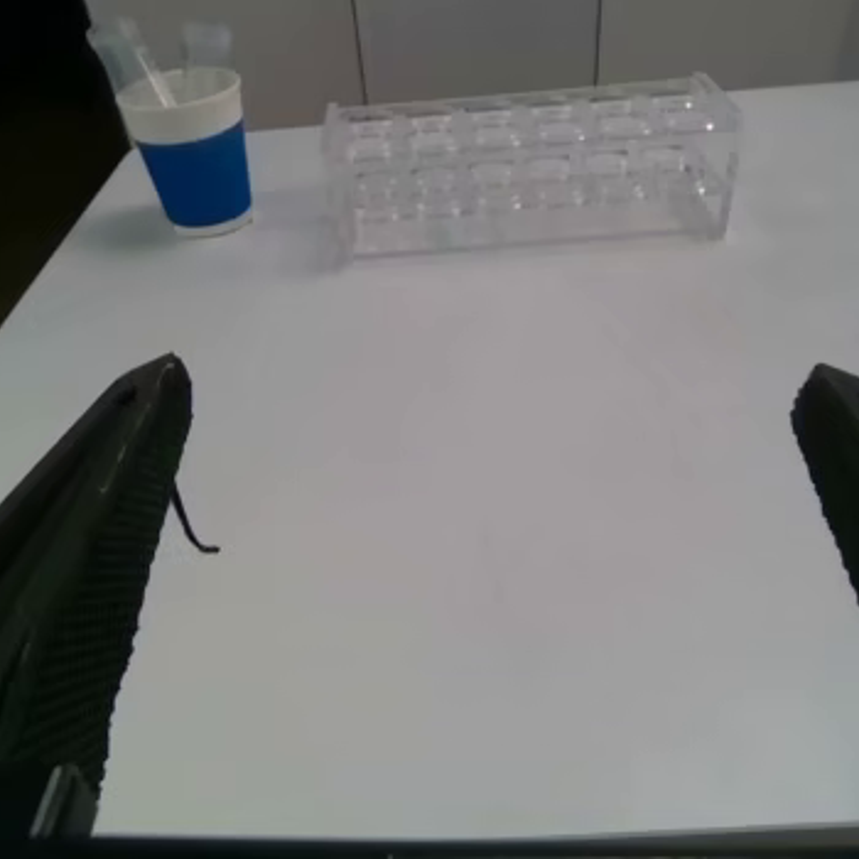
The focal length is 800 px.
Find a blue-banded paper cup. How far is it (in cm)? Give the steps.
Location: (190, 136)
Edges: (181, 103), (208, 235)
Apparent span = √((208 − 181)² + (235 − 103)²) = 135 px
True span ≈ 8.7 cm
Distance = focal length × true span / apparent span = 800 × 8.7 / 135 = 51.6 cm
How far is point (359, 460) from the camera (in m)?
0.360
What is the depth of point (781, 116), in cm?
61.5
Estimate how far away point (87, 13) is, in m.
1.215
